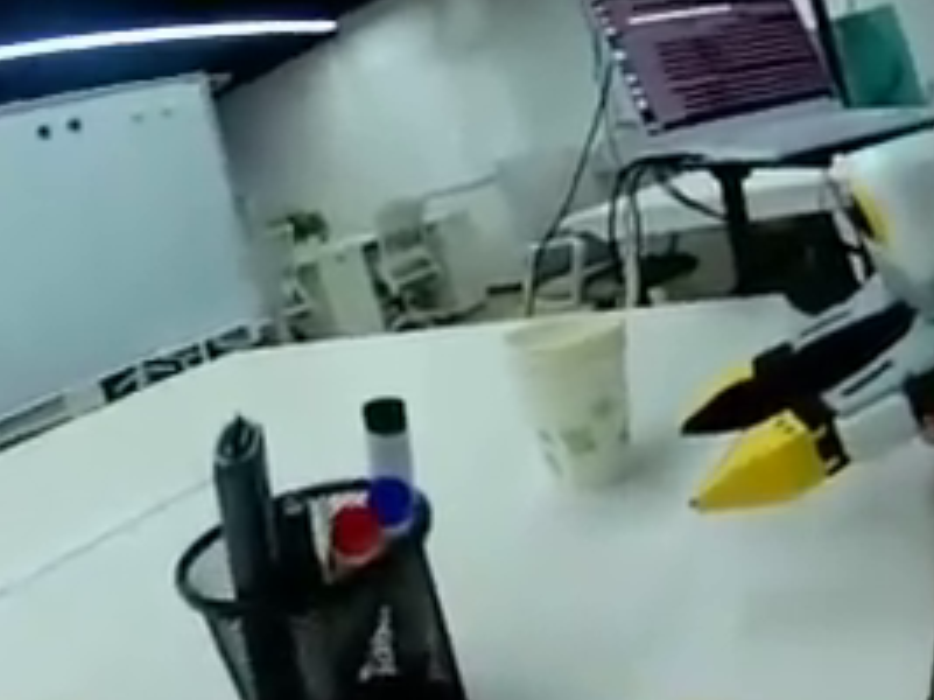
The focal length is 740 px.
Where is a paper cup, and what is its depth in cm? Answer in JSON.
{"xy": [571, 362], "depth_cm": 39.5}
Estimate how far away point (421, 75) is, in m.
5.29
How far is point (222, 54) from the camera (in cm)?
571.0
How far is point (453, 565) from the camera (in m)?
0.39
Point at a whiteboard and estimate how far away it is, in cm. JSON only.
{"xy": [96, 253], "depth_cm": 141.1}
